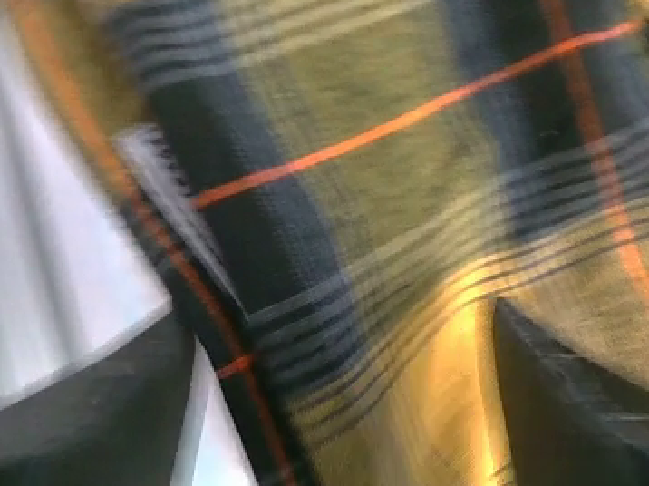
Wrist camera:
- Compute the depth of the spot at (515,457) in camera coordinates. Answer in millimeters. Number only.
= 126
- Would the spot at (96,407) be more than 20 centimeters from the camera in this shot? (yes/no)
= No.
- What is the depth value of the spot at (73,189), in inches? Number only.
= 10
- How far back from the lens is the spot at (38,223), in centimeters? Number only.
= 25
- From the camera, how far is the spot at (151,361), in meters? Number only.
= 0.11
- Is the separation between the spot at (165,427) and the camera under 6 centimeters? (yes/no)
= No.
